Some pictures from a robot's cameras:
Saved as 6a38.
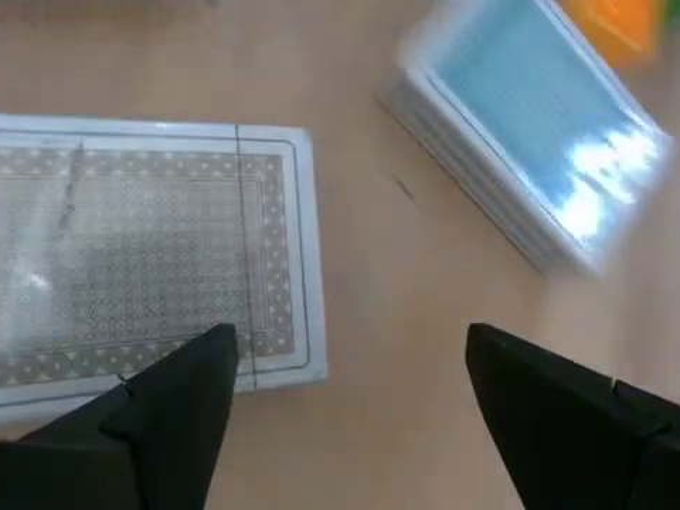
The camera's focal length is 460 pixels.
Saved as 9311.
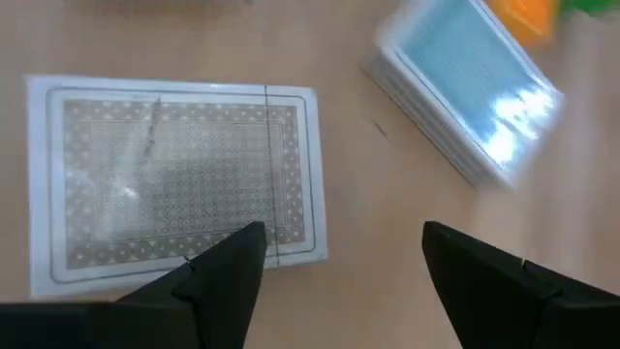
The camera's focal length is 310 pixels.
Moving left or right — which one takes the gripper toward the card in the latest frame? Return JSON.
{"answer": "left"}
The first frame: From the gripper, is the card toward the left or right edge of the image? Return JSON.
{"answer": "left"}
